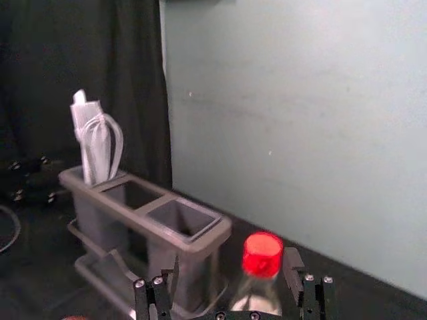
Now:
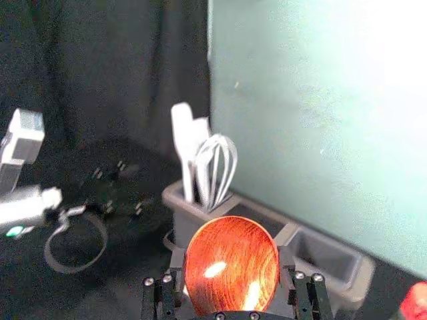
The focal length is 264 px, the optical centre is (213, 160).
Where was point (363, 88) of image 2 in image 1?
[298, 91]
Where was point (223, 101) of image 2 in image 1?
[179, 110]
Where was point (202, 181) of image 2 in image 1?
[96, 160]
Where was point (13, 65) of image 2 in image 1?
out of view
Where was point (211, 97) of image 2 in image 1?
[169, 106]
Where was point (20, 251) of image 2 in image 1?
out of view
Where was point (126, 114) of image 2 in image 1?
hidden
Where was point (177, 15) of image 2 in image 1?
[130, 28]
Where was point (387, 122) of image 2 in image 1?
[322, 122]
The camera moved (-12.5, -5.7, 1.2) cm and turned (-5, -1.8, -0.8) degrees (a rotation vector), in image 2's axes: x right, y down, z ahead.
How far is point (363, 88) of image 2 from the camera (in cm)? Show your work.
Match in image 1: (298, 91)
Lens distortion: small
With the camera's turn undone = (298, 91) rotated by (5, 1.8, 0.8) degrees = (311, 66)
Parallax in x = 311 - 363 = -52 px
Pixels from centre = 311 - 213 = 98 px
Depth = (focal length * move right - pixels from centre * move ahead) / parallax = (264 * (-12.5) - 98 * 1.2) / (-52) = (-3300 - 117.6) / (-52) = -3417.6 / (-52) = 65.7 cm
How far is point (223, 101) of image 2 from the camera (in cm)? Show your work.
Match in image 1: (179, 110)
Lens distortion: small
With the camera's turn undone = (179, 110) rotated by (5, 1.8, 0.8) degrees = (188, 85)
Parallax in x = 188 - 223 = -35 px
Pixels from centre = 188 - 213 = -25 px
Depth = (focal length * move right - pixels from centre * move ahead) / parallax = (264 * (-12.5) - (-25) * 1.2) / (-35) = (-3300 - (-30)) / (-35) = -3270 / (-35) = 93.4 cm
